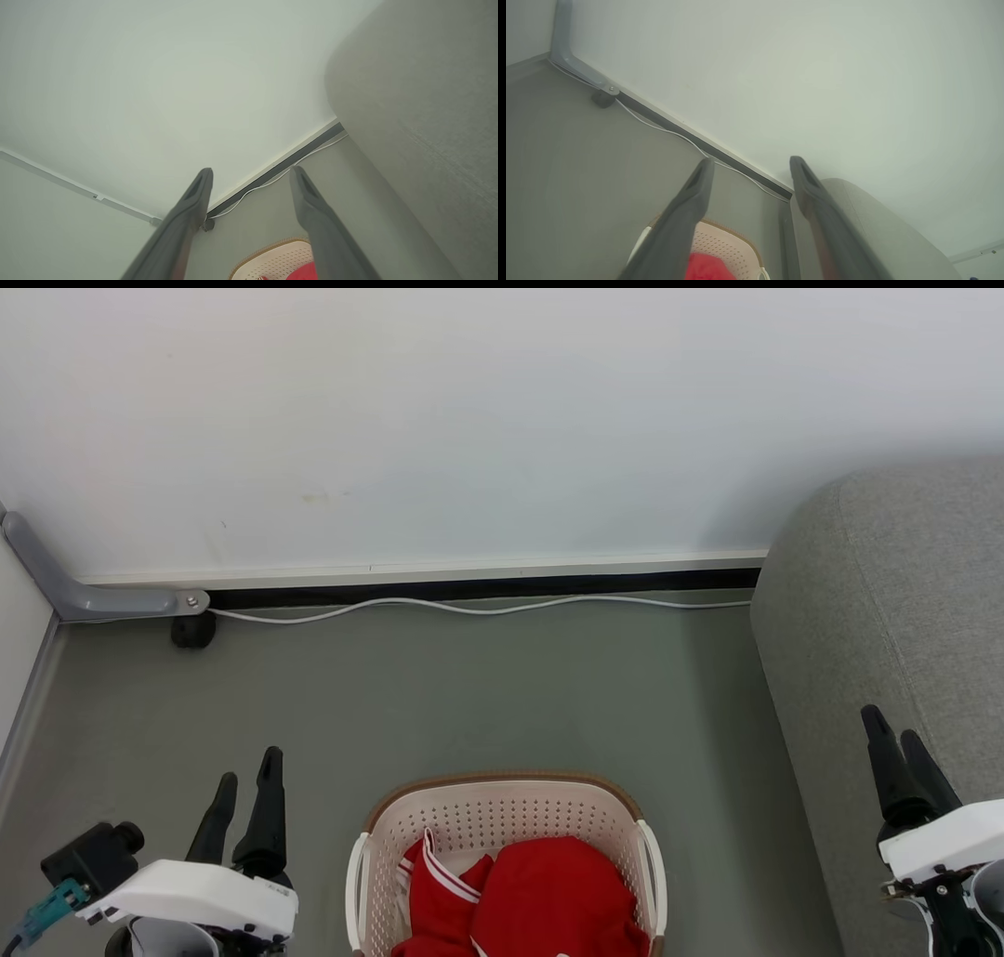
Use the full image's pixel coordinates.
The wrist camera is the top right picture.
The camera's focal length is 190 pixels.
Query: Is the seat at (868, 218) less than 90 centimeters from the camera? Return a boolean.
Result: True
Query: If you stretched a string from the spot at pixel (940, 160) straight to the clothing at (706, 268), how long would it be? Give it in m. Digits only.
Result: 1.010
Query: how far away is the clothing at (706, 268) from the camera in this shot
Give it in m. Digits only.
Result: 0.445
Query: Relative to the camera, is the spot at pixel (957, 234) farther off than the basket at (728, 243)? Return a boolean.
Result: True
